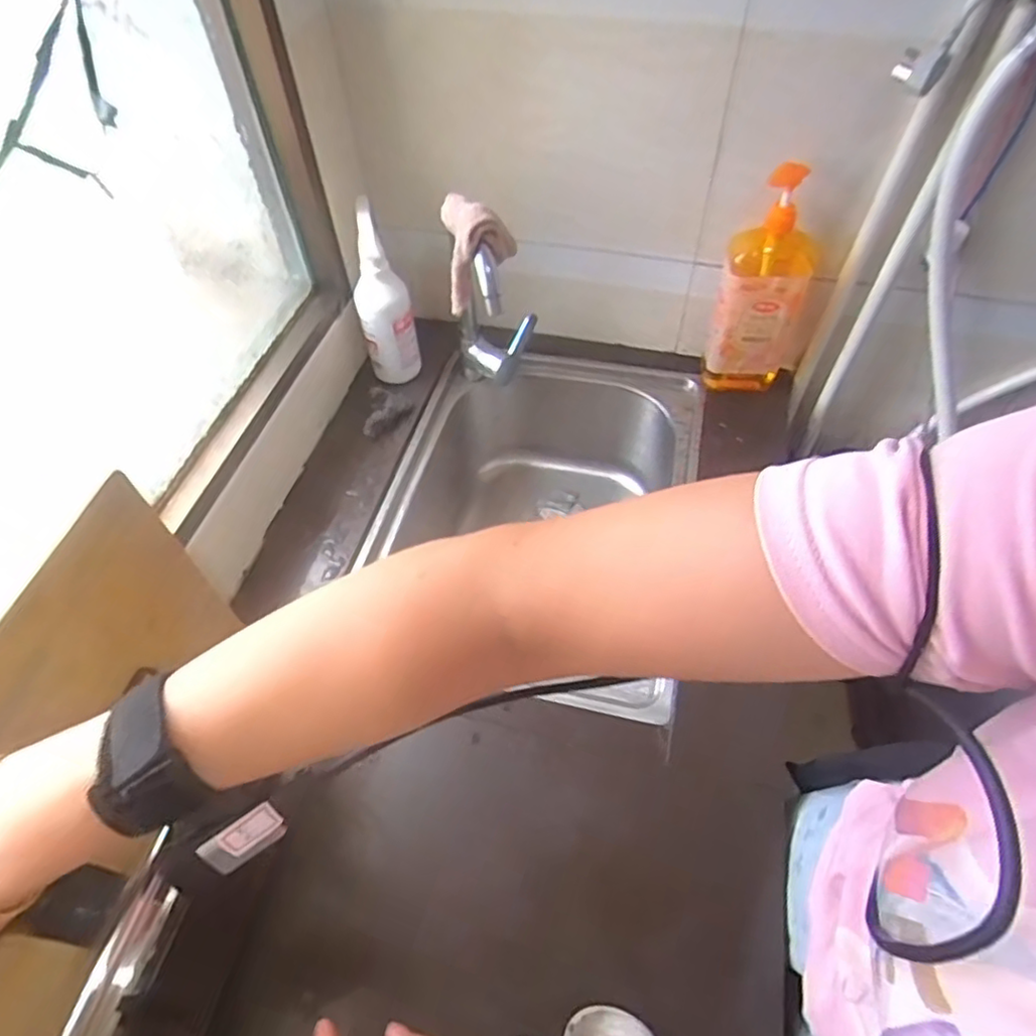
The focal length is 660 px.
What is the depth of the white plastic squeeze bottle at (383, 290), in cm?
87.6
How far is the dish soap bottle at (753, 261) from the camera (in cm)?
84.7
